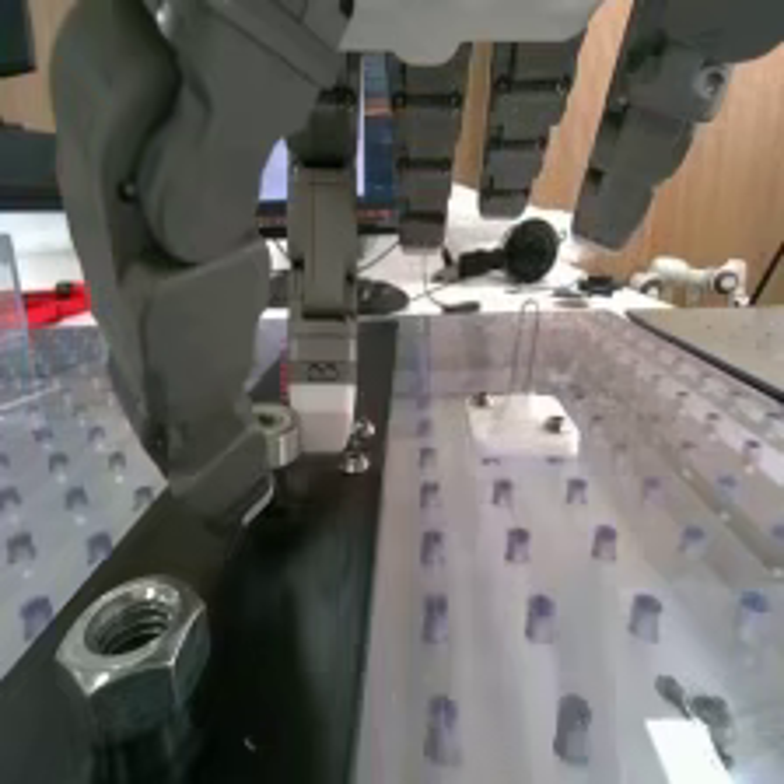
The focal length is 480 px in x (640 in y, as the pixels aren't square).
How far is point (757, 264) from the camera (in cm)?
252.6
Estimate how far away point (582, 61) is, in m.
2.251
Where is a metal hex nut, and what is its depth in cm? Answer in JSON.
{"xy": [138, 656], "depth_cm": 6.7}
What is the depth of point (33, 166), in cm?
111.8
